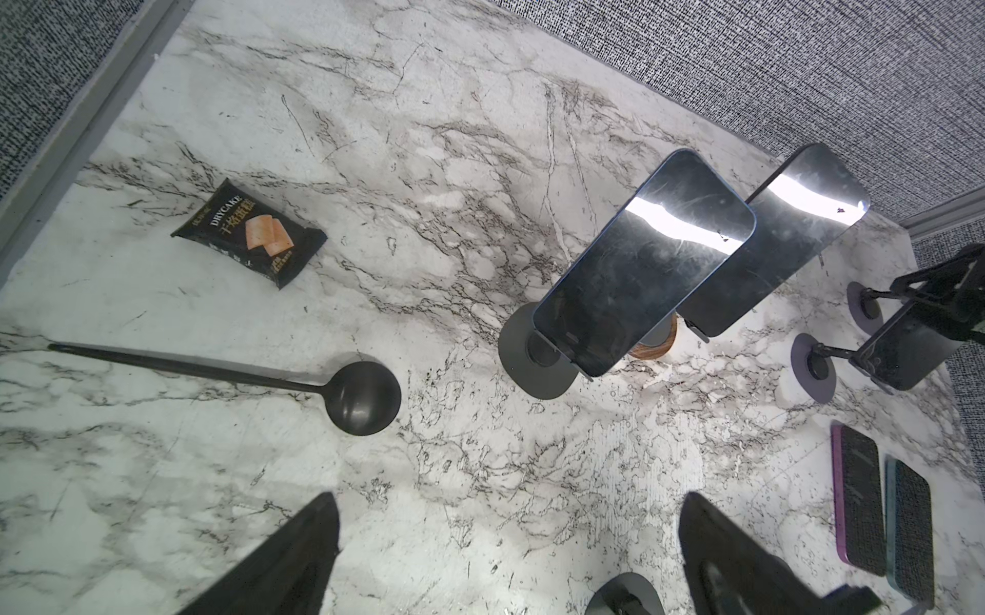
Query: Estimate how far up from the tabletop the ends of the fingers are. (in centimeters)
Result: Approx. 18.0 cm.
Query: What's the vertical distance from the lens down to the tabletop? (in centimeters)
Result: Approx. 28.0 cm.
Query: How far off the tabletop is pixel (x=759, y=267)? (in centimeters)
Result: Approx. 11.5 cm.
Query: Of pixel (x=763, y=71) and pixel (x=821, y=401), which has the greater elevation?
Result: Pixel (x=763, y=71).
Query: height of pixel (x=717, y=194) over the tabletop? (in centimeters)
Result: Approx. 15.7 cm.
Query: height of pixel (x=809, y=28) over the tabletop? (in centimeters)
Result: Approx. 11.6 cm.
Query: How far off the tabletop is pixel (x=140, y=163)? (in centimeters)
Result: Approx. 0.0 cm.
